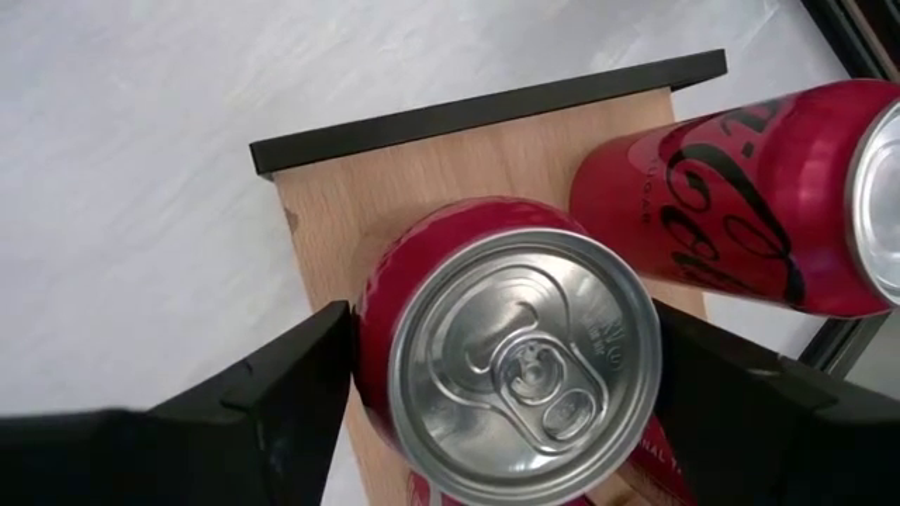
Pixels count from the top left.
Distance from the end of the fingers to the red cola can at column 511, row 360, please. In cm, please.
2.7 cm.

